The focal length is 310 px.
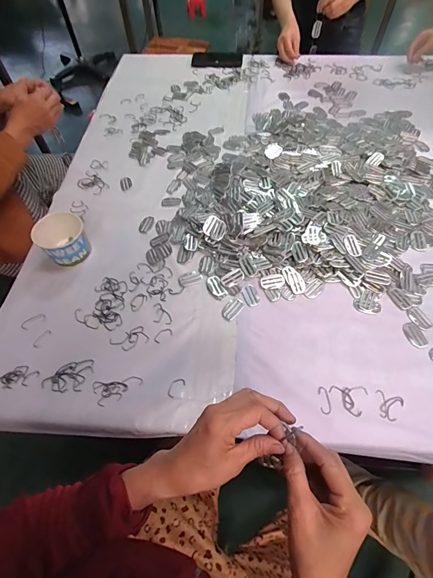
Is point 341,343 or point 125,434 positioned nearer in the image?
point 125,434

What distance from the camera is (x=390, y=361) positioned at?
51.6 cm

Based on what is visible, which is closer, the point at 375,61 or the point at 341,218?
the point at 341,218

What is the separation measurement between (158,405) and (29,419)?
0.667ft

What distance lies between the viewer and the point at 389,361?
0.516 metres

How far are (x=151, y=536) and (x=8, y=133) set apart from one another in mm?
795

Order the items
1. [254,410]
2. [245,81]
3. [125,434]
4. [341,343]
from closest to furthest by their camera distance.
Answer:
1. [254,410]
2. [125,434]
3. [341,343]
4. [245,81]

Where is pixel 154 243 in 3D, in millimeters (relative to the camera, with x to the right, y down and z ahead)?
(-132, -97, 659)

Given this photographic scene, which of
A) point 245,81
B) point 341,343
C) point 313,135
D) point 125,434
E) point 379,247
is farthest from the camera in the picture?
point 245,81

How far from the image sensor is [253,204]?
2.254 feet

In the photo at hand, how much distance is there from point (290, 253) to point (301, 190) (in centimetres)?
18.0

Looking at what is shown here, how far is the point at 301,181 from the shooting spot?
0.720m

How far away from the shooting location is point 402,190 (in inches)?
27.91

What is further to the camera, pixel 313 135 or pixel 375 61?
pixel 375 61

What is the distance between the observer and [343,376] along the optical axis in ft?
1.651

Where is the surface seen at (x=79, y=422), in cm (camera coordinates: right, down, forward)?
(-21.3, 20.8, 48.1)

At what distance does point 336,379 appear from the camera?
500mm

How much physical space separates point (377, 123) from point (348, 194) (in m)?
0.337

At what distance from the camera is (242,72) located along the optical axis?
3.429 ft

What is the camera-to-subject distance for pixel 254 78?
1.020 meters

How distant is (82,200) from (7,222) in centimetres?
18.3

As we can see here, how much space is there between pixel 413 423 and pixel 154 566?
410 millimetres

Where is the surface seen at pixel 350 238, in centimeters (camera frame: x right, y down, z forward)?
(26.5, -10.0, 60.8)
